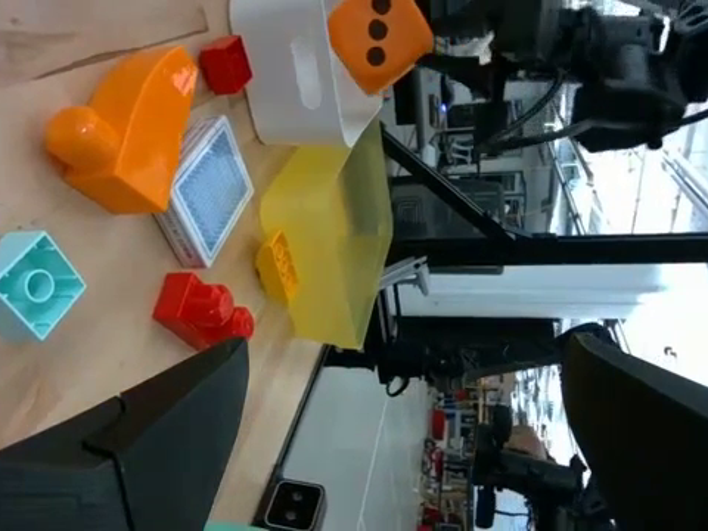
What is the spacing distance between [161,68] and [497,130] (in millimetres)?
295

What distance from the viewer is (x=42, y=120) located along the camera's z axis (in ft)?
0.714

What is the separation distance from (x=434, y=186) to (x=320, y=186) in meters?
0.298

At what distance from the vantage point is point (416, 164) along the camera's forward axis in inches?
26.11

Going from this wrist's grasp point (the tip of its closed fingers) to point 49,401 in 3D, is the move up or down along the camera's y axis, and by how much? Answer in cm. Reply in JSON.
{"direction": "down", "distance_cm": 4.3}

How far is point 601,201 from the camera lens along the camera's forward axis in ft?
13.634

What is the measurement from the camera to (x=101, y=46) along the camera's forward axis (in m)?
0.252

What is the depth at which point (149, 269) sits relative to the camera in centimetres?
28.8

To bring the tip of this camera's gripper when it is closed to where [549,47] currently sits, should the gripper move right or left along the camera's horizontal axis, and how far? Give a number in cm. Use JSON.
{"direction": "right", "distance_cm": 14.7}

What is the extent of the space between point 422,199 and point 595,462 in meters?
2.293

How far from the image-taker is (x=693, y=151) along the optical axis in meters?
4.094

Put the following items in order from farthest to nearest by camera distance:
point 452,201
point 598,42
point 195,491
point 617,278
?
point 617,278 → point 452,201 → point 598,42 → point 195,491

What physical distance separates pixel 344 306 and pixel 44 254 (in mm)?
295

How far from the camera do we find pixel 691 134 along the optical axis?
13.337 feet

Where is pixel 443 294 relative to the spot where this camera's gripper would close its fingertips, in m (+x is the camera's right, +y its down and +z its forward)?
(0.749, 0.225, 3.958)

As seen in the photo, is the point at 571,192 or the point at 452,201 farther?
the point at 571,192

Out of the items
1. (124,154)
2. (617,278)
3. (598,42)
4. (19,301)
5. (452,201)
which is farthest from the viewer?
(617,278)

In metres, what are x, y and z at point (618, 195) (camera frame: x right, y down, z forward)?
(2.314, -0.613, 4.131)

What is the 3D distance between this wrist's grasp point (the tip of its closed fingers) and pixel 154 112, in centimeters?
20.3

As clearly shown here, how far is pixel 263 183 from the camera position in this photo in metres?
0.431

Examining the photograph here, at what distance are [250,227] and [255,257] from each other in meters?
0.026

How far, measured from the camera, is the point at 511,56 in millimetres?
384

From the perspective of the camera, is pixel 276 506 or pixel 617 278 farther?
pixel 617 278

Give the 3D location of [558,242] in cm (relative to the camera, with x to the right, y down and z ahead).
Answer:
(29.2, -3.3, 67.9)

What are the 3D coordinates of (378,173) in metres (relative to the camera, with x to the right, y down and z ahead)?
(0.033, -0.124, 0.644)

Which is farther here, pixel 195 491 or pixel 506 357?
pixel 506 357

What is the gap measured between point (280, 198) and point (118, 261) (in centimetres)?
18.1
